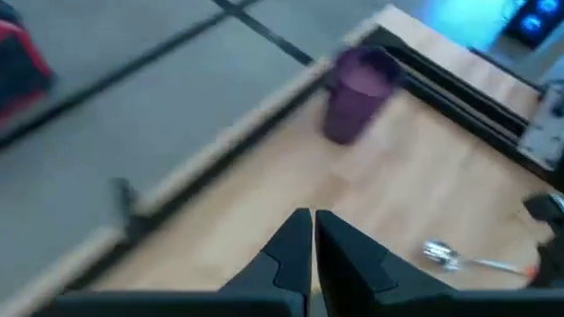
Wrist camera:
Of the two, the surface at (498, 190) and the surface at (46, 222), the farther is the surface at (46, 222).
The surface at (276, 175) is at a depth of 0.44 m.
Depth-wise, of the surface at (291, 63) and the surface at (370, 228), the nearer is the surface at (370, 228).
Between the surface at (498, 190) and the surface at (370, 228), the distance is 0.21 m.
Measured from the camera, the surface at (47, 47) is 1.63 m away.
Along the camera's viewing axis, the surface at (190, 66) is 1.69 m out.
